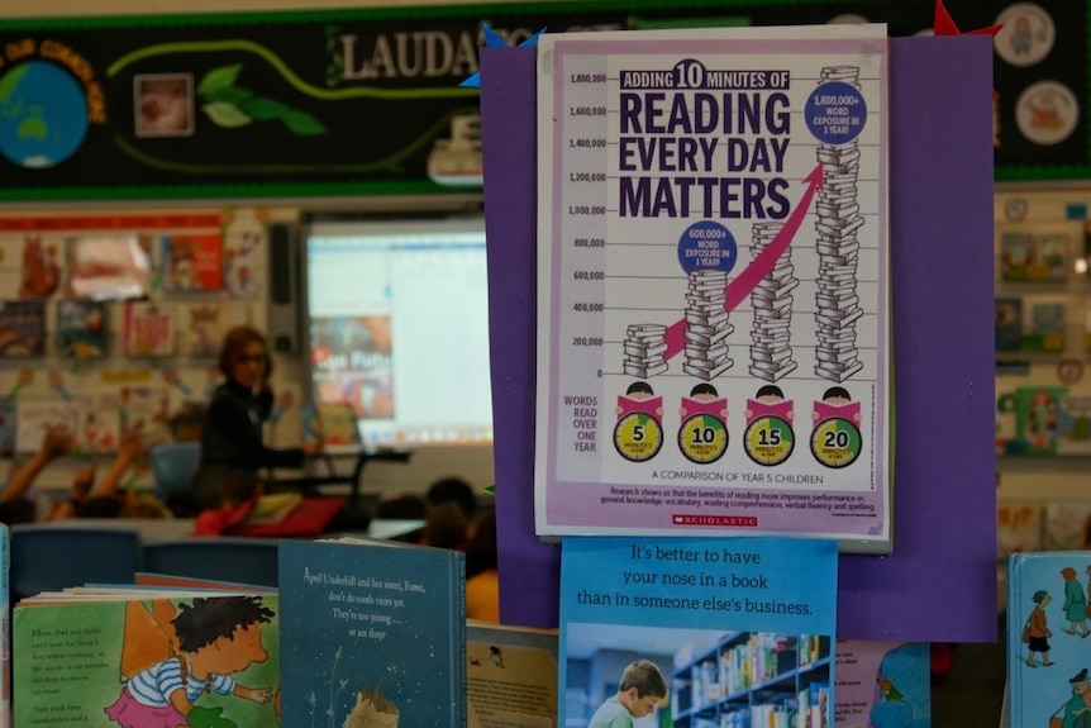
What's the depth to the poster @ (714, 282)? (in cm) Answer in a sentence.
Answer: Looking through the camera, the poster @ (714, 282) is about 161 cm away.
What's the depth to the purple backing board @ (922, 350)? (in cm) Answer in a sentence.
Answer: Looking through the camera, the purple backing board @ (922, 350) is about 161 cm away.
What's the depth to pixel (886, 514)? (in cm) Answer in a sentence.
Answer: Looking through the camera, pixel (886, 514) is about 161 cm away.
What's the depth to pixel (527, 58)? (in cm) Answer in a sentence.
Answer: Looking through the camera, pixel (527, 58) is about 164 cm away.
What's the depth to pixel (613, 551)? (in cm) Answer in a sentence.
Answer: Looking through the camera, pixel (613, 551) is about 160 cm away.
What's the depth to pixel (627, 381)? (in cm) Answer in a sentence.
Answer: Looking through the camera, pixel (627, 381) is about 162 cm away.
